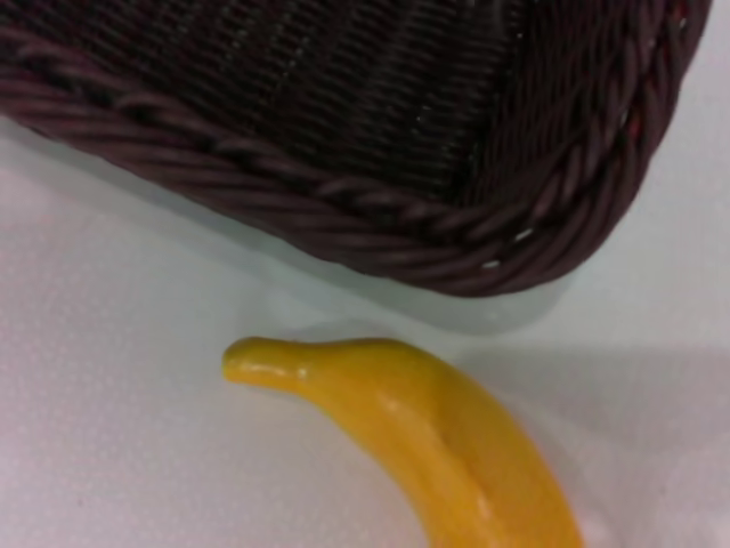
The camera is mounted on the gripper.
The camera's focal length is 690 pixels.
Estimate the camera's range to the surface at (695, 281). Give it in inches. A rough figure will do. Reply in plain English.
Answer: Seen from the camera, the surface at (695, 281) lies at a depth of 10 in.
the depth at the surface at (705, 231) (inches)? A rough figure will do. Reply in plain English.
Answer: The range from the camera to the surface at (705, 231) is 10 in.
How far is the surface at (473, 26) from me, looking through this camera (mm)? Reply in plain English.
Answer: The camera is separated from the surface at (473, 26) by 260 mm.
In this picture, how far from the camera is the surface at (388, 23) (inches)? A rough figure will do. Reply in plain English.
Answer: Seen from the camera, the surface at (388, 23) lies at a depth of 10 in.
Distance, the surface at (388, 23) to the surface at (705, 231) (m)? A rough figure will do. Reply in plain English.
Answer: Going straight from the surface at (388, 23) to the surface at (705, 231) covers 0.14 m.
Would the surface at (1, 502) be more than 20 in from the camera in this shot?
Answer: no
